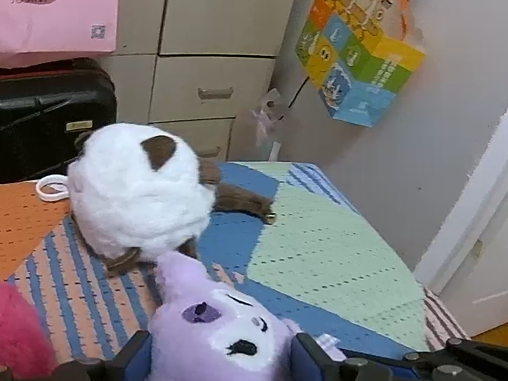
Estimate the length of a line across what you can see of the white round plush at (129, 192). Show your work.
Actual size ≈ 7.3 cm
Opposite edges: (76, 221), (197, 157)
Size in the image = sqrt((197 - 76)^2 + (221 - 157)^2) = 137 px
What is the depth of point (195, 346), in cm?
14.0
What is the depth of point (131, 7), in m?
0.820
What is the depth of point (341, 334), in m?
0.239
